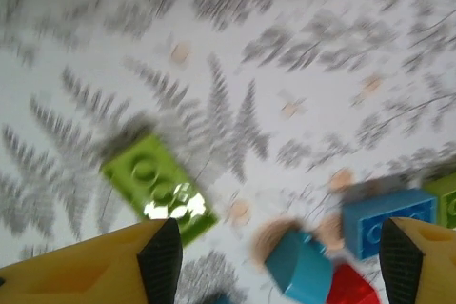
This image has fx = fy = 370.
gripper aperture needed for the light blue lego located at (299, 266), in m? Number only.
0.041
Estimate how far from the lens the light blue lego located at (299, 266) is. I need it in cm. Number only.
21.9
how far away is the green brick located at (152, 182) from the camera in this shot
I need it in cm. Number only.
19.1
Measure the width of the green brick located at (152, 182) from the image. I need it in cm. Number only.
3.2
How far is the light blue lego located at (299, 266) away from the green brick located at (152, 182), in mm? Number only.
100
